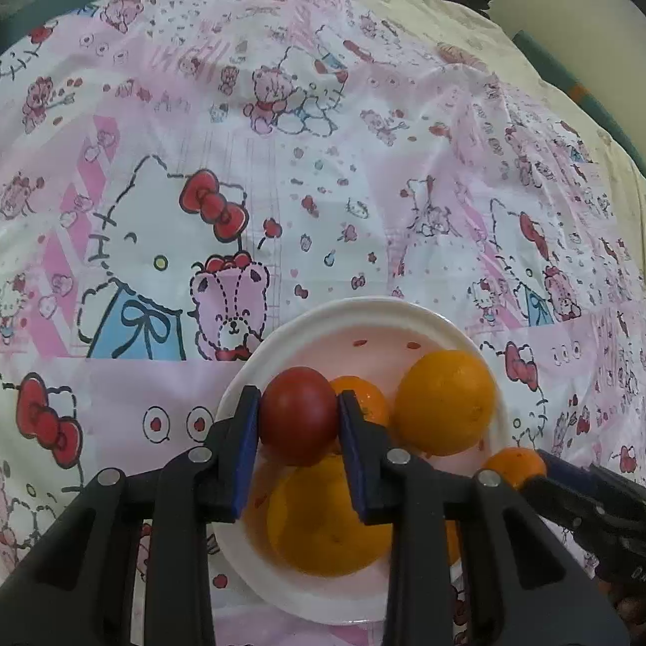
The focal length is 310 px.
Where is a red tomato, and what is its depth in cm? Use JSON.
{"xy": [299, 417], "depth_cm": 10.2}
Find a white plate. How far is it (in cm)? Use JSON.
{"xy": [371, 338], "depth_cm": 18.1}
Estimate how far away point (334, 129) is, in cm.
22.7
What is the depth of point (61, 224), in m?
0.137
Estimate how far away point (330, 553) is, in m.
0.101
